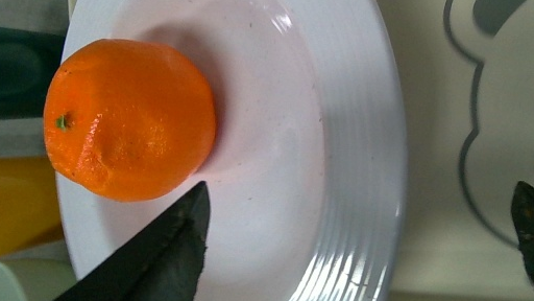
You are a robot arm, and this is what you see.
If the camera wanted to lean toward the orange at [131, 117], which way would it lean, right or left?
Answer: left
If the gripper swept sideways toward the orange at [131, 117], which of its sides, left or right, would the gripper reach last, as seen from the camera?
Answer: left
